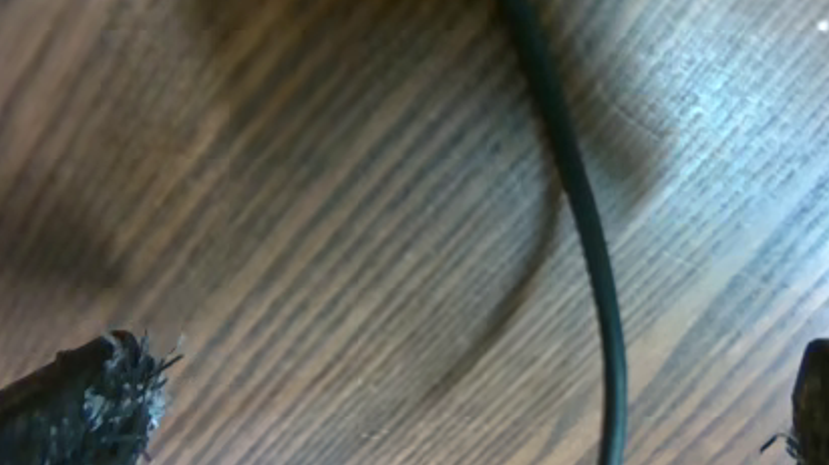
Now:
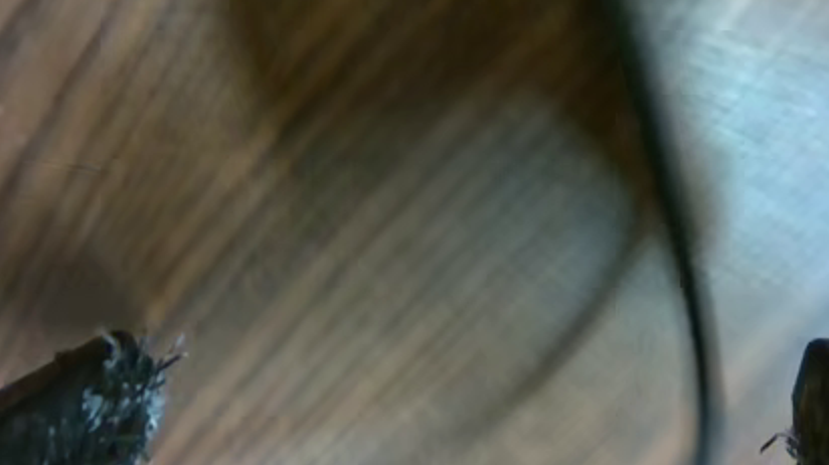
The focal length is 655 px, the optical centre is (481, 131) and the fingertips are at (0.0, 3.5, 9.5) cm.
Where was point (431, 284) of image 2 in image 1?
[364, 272]
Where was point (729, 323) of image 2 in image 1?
[641, 305]
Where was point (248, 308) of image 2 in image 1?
[194, 297]
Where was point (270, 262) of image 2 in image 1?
[212, 255]
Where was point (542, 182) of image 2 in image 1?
[462, 176]
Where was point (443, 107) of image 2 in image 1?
[365, 113]
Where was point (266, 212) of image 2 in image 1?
[207, 209]
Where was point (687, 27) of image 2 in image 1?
[585, 35]
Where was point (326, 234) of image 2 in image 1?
[265, 226]
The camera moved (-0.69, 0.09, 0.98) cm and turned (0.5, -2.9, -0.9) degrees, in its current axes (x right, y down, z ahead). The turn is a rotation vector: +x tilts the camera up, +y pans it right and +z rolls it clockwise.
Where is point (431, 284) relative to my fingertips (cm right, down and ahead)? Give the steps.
Match in image 1: (364, 272)
Lens distortion: small
Without the rotation = (364, 272) rotated by (-0.5, 2.9, 0.9) degrees = (396, 275)
Shift in x = 396 − 431 = -35 px
Pixels from centre = 396 − 481 = -85 px
Depth = (focal length × move right − pixels from centre × move ahead) / shift = (655 × (-0.69) − (-85) × 0.98) / (-35) = (-451.95 − (-83.3)) / (-35) = -368.65 / (-35) = 10.5 cm
Right of the camera = (x − centre x) × depth / focal length = (431 − 481) × 10.5 / 655 = -0.8 cm
Down from the camera = (y − centre y) × depth / focal length = (284 − 131) × 10.5 / 655 = 2.5 cm
From the fingertips = (right, down, depth) − fingertips = (-0.8, 2.5, 10.5) − (0.0, 3.5, 9.5) = (-0.8, -1.0, 1.0) cm
Between the fingers? maybe
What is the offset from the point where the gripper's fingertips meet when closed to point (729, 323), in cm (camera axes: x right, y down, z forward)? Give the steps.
Match in image 1: (641, 305)
Lens distortion: small
Without the rotation = (641, 305) rotated by (-0.5, 2.9, 0.9) degrees = (674, 316)
Shift in x = 674 − 729 = -55 px
Pixels from centre = 674 − 481 = 193 px
Depth = (focal length × move right − pixels from centre × move ahead) / shift = (655 × (-0.69) − 193 × 0.98) / (-55) = (-451.95 − 189.14) / (-55) = -641.09 / (-55) = 11.7 cm
Right of the camera = (x − centre x) × depth / focal length = (729 − 481) × 11.7 / 655 = 4.4 cm
Down from the camera = (y − centre y) × depth / focal length = (323 − 131) × 11.7 / 655 = 3.4 cm
From the fingertips = (right, down, depth) − fingertips = (4.4, 3.4, 11.7) − (0.0, 3.5, 9.5) = (4.4, -0.1, 2.2) cm
Between the fingers? no
